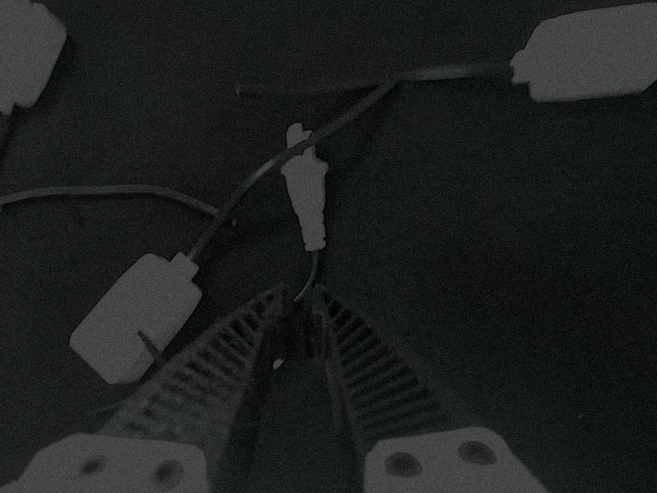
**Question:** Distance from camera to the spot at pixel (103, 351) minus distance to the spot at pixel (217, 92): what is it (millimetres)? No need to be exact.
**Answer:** -44 mm, approximately.

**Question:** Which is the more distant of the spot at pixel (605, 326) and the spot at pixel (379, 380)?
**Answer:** The spot at pixel (605, 326) is more distant.

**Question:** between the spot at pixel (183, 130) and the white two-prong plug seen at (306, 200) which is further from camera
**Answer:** The spot at pixel (183, 130) is more distant.

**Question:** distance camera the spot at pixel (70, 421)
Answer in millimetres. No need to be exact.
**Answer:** Around 204 mm.

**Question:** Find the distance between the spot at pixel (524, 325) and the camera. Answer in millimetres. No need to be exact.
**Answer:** Somewhere near 184 mm.

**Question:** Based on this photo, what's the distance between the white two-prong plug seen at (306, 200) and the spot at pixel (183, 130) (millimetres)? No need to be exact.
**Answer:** Approximately 78 mm.

